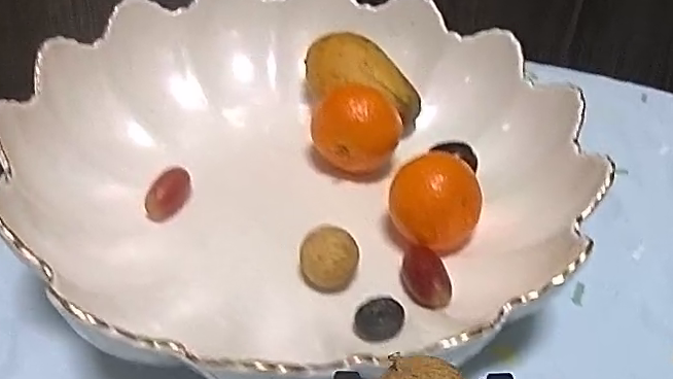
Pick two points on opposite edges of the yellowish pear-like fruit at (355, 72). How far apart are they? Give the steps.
Actual size ≈ 6.5 cm
Edge pixels: (305, 59), (414, 88)
Size in pixels = sqrt((414 - 305)^2 + (88 - 59)^2) = 113 px
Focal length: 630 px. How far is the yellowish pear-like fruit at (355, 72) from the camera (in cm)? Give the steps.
Depth = focal length * actual size / size in pixels = 630 * 6.5 / 113 = 36.2 cm
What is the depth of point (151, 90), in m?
0.331
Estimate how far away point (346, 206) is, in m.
0.320
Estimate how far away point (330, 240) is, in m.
0.268
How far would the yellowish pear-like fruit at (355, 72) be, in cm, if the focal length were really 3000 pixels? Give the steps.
Depth = focal length * actual size / size in pixels = 3000 * 6.5 / 113 = 172.6 cm
